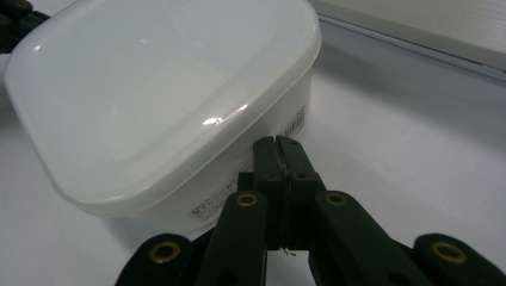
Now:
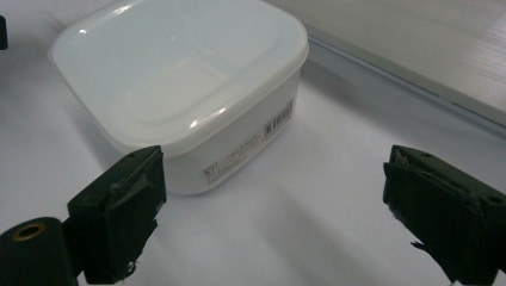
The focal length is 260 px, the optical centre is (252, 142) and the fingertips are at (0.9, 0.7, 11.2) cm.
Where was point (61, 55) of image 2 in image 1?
[16, 80]
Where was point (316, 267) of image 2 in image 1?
out of view
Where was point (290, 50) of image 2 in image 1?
[299, 39]
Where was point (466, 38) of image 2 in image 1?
out of view
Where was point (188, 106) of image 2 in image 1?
[174, 125]
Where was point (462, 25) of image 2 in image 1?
out of view
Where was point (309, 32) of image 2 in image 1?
[320, 12]
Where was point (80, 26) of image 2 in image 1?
[34, 41]
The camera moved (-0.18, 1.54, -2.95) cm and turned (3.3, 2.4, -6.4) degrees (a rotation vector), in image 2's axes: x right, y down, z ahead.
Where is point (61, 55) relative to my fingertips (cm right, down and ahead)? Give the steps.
Match in image 1: (16, 80)
Lens distortion: small
Corrected for the turn = (16, 80) rotated by (-3.3, -2.4, 6.4) degrees = (7, 66)
Disparity in x = 7 - 61 = -54 px
Pixels from centre = 7 - 252 = -245 px
Depth = (focal length * move right - pixels from centre * move ahead) / disparity = (260 * (-0.18) - (-245) * (-2.95)) / (-54) = (-46.8 - 722.75) / (-54) = -769.55 / (-54) = 14.3 cm
Right of the camera = (x - centre x) * depth / focal length = (61 - 252) * 14.3 / 260 = -10.5 cm
Down from the camera = (y - centre y) * depth / focal length = (55 - 142) * 14.3 / 260 = -4.8 cm
From the fingertips = (right, down, depth) - fingertips = (-10.5, -4.8, 14.3) - (0.9, 0.7, 11.2) = (-11.4, -5.5, 3.1) cm
Between the fingers? no
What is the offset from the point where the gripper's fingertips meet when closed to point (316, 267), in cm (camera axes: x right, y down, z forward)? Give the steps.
Match in image 1: out of view, so can't triangulate
Estimated depth ≈ 13.2 cm
Right of the camera = (x - centre x) * depth / focal length = (316 - 252) * 13.2 / 260 = 3.2 cm
Down from the camera = (y - centre y) * depth / focal length = (267 - 142) * 13.2 / 260 = 6.3 cm
From the fingertips = (right, down, depth) - fingertips = (3.2, 6.3, 13.2) - (0.9, 0.7, 11.2) = (2.3, 5.6, 2.0) cm
Between the fingers? no
